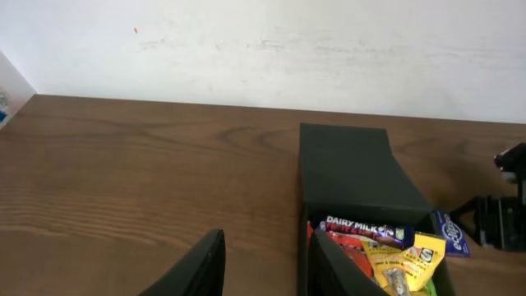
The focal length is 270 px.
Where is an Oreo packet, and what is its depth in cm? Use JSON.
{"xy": [457, 249], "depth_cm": 42.7}
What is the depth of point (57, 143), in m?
0.593
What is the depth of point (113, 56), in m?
0.625
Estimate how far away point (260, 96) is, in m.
0.669
